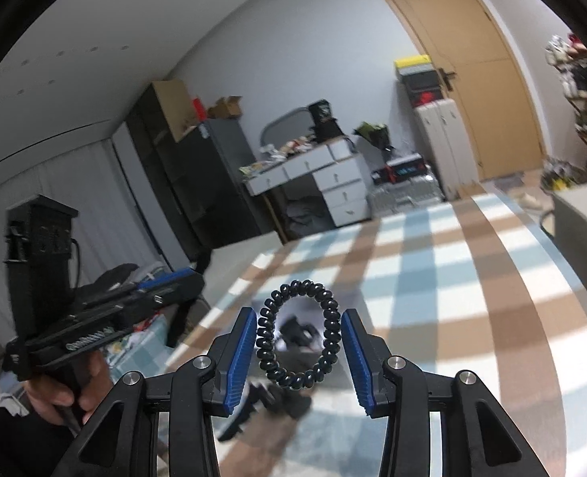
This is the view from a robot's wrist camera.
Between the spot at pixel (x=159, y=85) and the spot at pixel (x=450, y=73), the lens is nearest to the spot at pixel (x=450, y=73).
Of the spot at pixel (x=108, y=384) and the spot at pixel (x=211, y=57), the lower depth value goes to the spot at pixel (x=108, y=384).
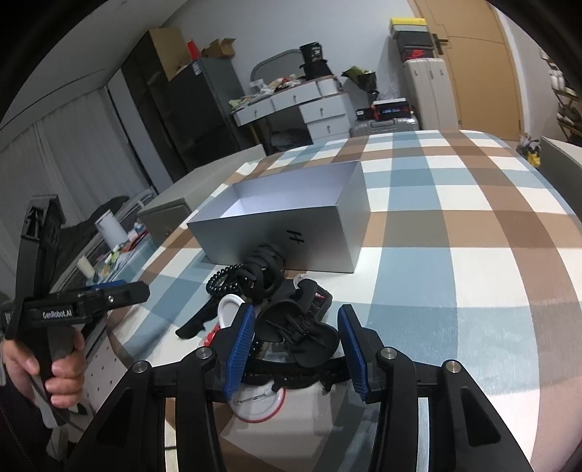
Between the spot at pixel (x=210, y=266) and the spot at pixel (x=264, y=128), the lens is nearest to the spot at pixel (x=210, y=266).
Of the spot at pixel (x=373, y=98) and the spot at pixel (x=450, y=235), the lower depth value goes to the spot at pixel (x=450, y=235).
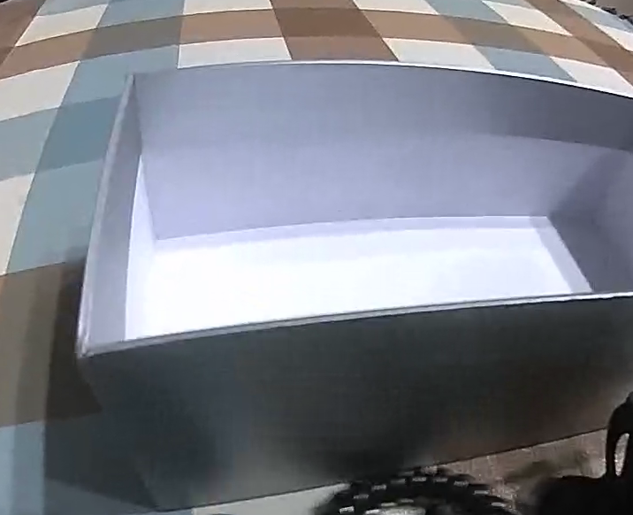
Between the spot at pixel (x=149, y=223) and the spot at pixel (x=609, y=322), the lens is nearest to the spot at pixel (x=609, y=322).
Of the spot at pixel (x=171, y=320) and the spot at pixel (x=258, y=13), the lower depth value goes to the spot at pixel (x=171, y=320).
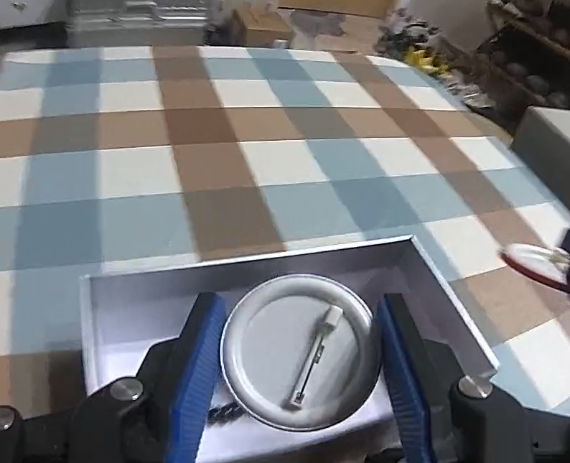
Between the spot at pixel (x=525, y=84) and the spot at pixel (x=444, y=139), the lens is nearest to the spot at pixel (x=444, y=139).
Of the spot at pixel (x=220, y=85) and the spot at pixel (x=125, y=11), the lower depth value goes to the spot at pixel (x=220, y=85).
